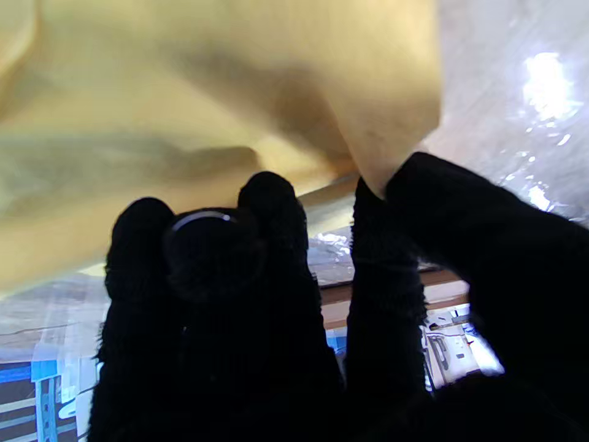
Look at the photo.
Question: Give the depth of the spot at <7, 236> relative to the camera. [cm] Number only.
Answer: 10.2

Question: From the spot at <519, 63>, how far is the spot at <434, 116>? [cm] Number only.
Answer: 2.7

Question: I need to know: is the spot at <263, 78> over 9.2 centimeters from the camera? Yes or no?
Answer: No.

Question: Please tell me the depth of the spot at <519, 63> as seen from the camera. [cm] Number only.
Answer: 8.6

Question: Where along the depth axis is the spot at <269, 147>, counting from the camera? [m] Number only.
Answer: 0.094

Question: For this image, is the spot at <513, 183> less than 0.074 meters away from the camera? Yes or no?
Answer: No.

